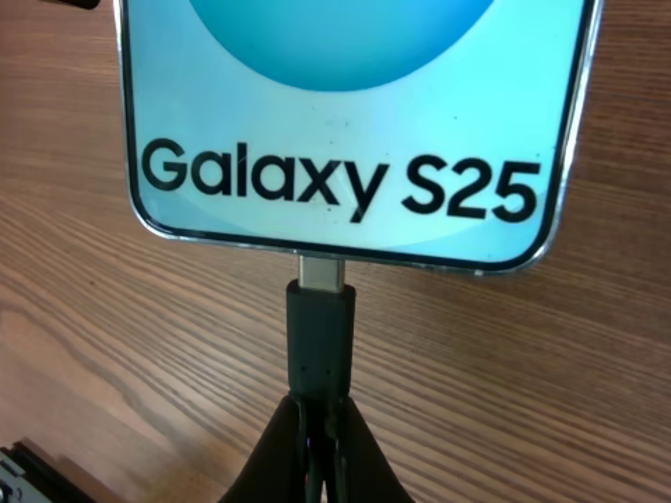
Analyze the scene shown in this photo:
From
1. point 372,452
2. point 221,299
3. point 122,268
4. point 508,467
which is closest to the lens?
point 372,452

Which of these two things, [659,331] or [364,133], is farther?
[659,331]

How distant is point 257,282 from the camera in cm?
30.6

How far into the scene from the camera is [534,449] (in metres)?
0.232

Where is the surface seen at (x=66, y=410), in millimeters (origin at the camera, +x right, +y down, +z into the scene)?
(-243, 143, 397)

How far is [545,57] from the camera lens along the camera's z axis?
63 millimetres

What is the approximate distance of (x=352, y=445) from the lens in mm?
70

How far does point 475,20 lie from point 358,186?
2.8 cm

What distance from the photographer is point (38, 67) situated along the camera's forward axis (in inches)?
16.47

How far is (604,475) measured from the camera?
219mm

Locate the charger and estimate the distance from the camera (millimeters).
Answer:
(322, 336), 84 millimeters

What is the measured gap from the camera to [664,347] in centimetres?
20.9

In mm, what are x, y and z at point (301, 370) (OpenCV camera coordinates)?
(-7, 23, 86)

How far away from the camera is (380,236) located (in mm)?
73

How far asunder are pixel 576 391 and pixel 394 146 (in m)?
0.207

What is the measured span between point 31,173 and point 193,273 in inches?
8.94

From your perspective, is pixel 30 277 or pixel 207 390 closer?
pixel 207 390

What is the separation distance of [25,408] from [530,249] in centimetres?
50.9
